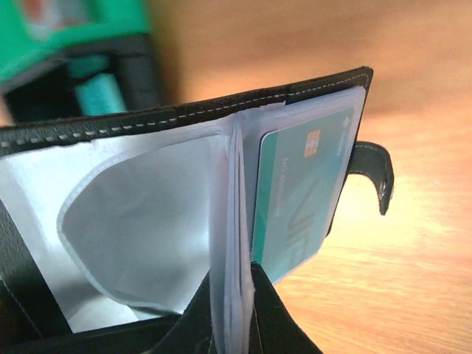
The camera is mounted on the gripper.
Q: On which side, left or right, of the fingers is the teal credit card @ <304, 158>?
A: right
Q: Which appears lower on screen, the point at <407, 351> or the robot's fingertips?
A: the point at <407, 351>
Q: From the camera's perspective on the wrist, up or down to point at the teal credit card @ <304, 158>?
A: up
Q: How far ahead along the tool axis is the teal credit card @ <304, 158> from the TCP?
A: approx. 3.4 cm
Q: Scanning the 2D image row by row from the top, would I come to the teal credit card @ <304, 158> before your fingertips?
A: yes
